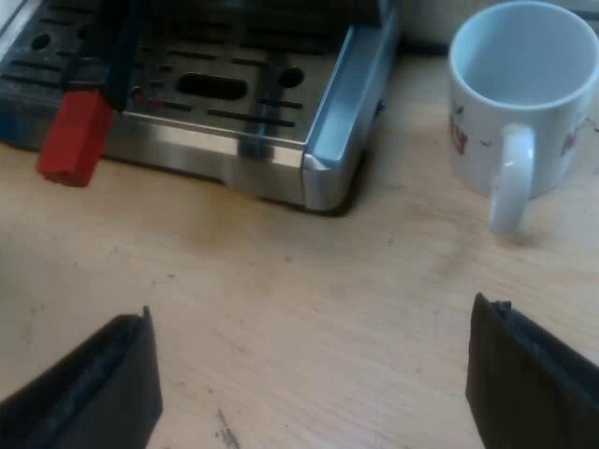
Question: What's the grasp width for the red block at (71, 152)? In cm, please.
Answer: Roughly 3 centimetres

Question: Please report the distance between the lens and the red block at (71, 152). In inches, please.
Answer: Roughly 11 inches

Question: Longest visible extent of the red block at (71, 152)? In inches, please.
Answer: Roughly 2 inches

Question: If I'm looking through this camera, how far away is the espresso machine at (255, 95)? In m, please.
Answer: Roughly 0.40 metres

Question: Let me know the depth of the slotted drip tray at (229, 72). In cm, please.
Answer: Roughly 41 centimetres

